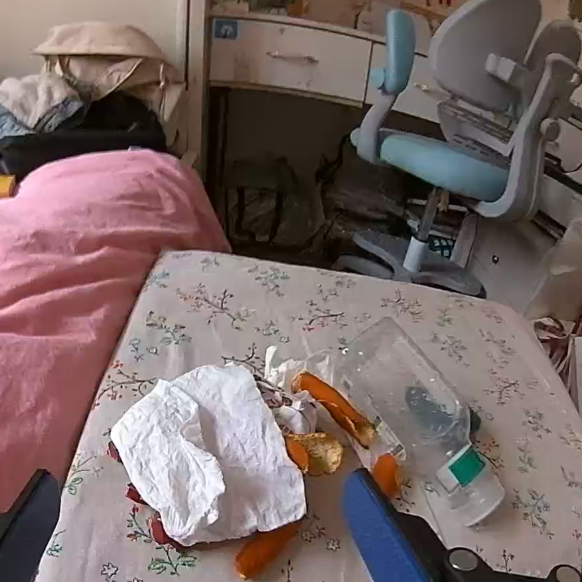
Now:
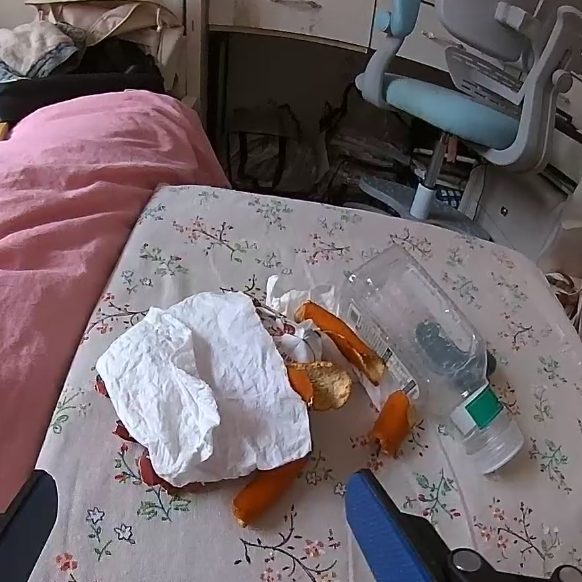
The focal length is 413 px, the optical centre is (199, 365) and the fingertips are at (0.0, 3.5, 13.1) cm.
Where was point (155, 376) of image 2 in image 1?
[165, 447]
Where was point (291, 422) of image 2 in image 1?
[287, 488]
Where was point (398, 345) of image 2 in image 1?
[387, 412]
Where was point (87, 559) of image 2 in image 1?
out of view
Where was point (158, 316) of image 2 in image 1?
[166, 389]
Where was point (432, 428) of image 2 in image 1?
[419, 486]
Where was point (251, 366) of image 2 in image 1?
[252, 436]
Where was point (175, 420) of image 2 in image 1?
[184, 487]
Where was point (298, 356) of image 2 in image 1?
[294, 427]
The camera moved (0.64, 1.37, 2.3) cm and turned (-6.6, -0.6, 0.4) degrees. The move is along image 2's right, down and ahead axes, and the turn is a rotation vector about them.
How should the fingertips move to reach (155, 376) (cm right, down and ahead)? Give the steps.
Same point in image 1: (165, 447)
Lens distortion: small
With the camera's turn undone = (165, 447) rotated by (6.6, 0.6, -0.4) degrees = (170, 399)
Shift in y = 399 − 376 = 23 px
Pixels from centre = 399 − 365 = 34 px
Depth = (focal length × move down − pixels from centre × move ahead) ÷ shift = (413 × 1.37 − 34 × 2.3) ÷ 23 = (565.81 − 78.2) ÷ 23 = 487.61 ÷ 23 = 21.2 cm
Right of the camera = (x − centre x) × depth ÷ focal length = (155 − 199) × 21.2 ÷ 413 = -2.3 cm
Down from the camera = (y − centre y) × depth ÷ focal length = (376 − 365) × 21.2 ÷ 413 = 0.6 cm
From the fingertips = (right, down, depth) − fingertips = (-2.3, 0.6, 21.2) − (0.0, 3.5, 13.1) = (-2.3, -2.9, 8.1) cm
Is that point where the fingertips would close? no
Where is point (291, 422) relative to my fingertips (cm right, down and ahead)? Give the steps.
Same point in image 1: (287, 488)
Lens distortion: too large to triangulate
Depth ≈ 20.0 cm
Right of the camera = (x − centre x) × depth ÷ focal length = (291 − 199) × 20.0 ÷ 413 = 4.5 cm
Down from the camera = (y − centre y) × depth ÷ focal length = (422 − 365) × 20.0 ÷ 413 = 2.8 cm
From the fingertips = (right, down, depth) − fingertips = (4.5, 2.8, 20.0) − (0.0, 3.5, 13.1) = (4.5, -0.7, 6.9) cm
Is that point where the fingertips would close? no
